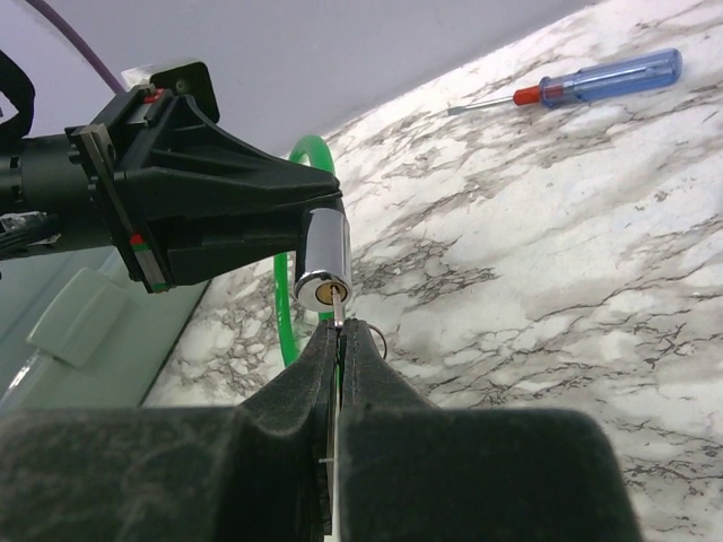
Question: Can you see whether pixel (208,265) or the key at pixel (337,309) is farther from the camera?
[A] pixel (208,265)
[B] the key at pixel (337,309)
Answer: A

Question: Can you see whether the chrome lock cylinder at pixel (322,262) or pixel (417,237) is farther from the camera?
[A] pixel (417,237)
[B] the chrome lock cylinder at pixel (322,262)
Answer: A

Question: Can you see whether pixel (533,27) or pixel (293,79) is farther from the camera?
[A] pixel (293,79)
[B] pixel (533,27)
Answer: A

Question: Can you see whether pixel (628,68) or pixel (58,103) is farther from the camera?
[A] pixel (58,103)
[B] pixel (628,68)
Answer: A

